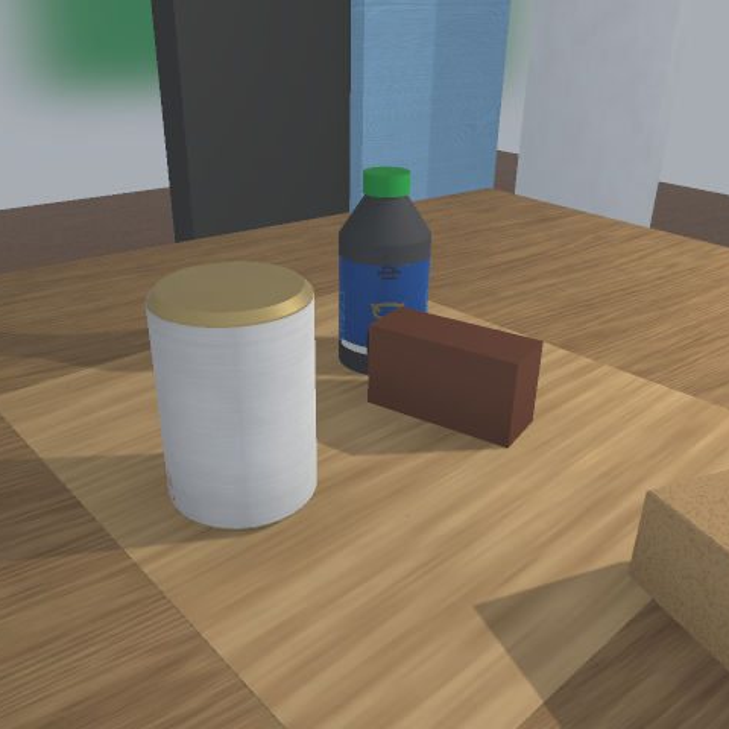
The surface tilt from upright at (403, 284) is 0 deg.
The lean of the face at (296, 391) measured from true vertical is 0 deg.
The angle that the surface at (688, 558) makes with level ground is 90 deg.
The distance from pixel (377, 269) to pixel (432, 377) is 8 cm.
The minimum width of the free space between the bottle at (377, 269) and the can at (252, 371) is 11 cm.
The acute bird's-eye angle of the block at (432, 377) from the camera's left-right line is 33 deg.
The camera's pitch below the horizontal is 26 deg.
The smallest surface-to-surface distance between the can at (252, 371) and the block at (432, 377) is 8 cm.
